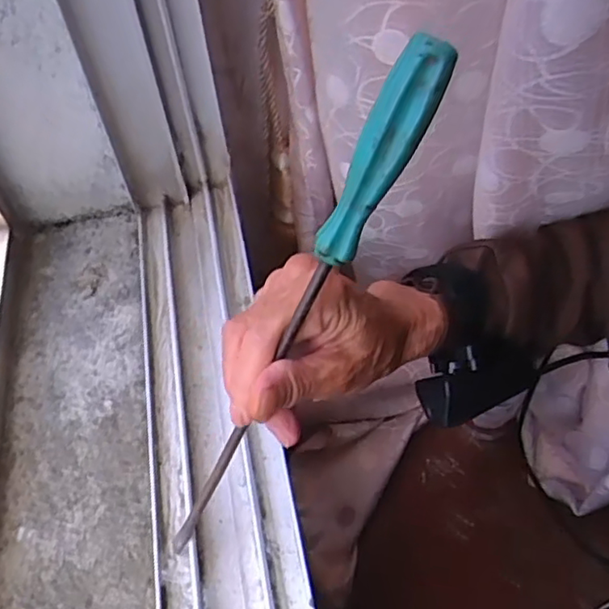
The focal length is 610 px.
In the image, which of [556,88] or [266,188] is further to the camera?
[266,188]

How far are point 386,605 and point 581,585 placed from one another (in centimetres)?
19.3

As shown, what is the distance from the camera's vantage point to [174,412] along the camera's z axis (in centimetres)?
40.6

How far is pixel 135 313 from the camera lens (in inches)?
18.80

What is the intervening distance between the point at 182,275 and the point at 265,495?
0.204 metres

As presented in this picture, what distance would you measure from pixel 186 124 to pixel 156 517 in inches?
11.31

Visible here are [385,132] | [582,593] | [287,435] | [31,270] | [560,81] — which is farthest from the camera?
[582,593]

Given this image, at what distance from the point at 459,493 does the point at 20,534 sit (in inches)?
17.87

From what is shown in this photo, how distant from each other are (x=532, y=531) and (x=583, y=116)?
19.48 inches

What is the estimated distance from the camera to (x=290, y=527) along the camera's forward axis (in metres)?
0.345

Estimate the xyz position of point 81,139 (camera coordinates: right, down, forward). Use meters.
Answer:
(-0.180, -0.133, 0.492)

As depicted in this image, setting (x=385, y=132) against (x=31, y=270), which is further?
(x=31, y=270)

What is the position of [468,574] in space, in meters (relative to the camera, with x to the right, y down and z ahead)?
(0.167, 0.275, 0.622)

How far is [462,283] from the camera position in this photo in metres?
0.375

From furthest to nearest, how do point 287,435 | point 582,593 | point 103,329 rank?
point 582,593
point 103,329
point 287,435

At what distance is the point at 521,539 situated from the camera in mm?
637

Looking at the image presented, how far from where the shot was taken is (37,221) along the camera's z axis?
546 mm

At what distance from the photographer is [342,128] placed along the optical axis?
17.86 inches

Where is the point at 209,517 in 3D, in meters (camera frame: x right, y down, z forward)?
(-0.056, 0.126, 0.363)

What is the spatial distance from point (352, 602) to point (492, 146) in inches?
18.39

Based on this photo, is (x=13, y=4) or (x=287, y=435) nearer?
(x=287, y=435)

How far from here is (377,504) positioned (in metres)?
0.661

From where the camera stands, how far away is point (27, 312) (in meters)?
0.498
